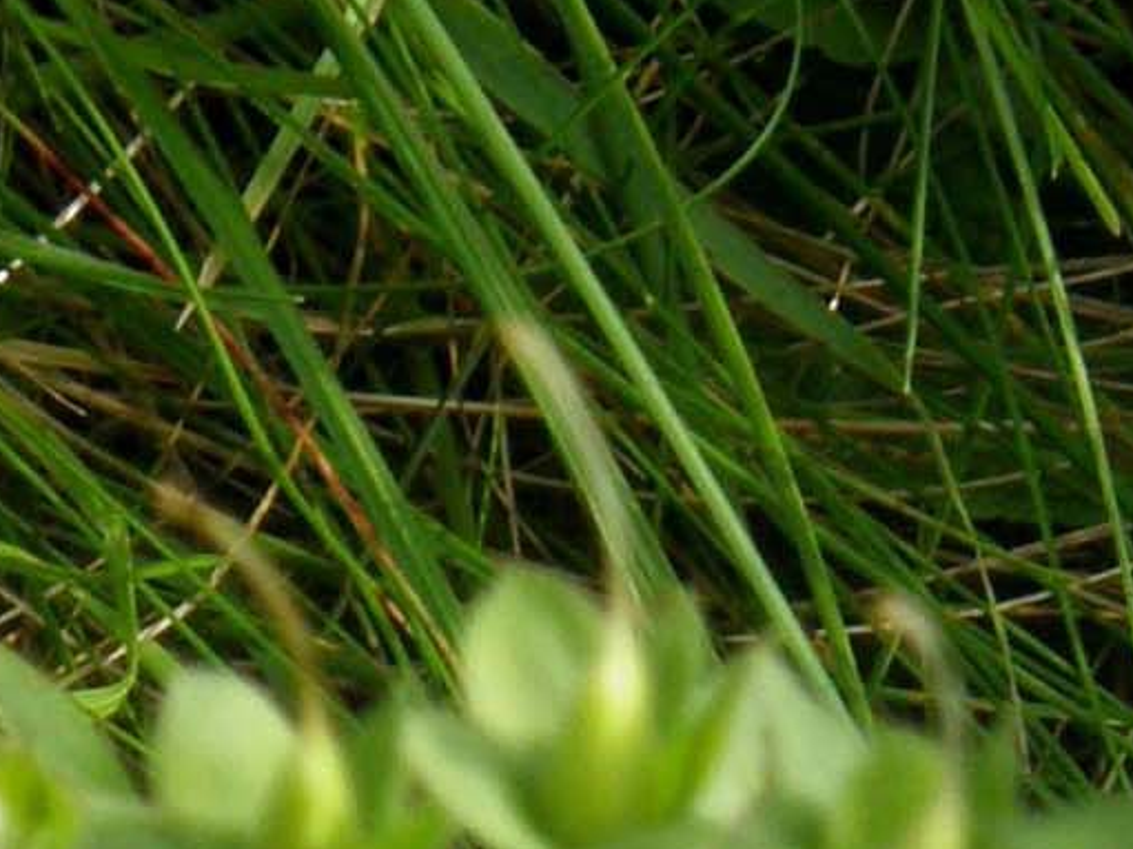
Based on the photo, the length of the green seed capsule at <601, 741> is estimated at 1.2 cm.
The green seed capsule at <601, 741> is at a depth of 26.7 cm.
